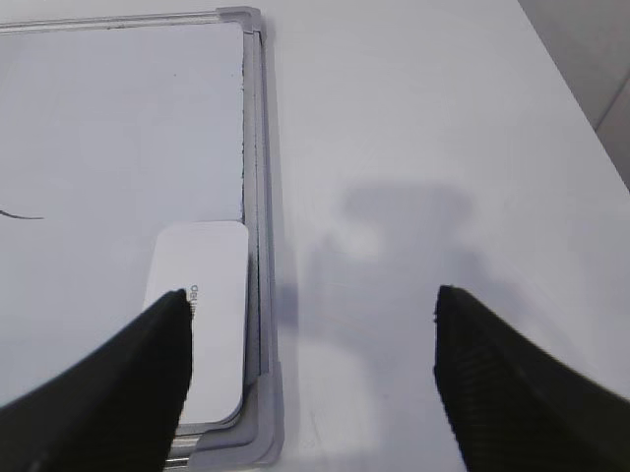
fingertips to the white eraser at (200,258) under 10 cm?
no
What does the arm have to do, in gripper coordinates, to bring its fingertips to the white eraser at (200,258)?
left 7.1 cm / down 8.3 cm / forward 18.2 cm
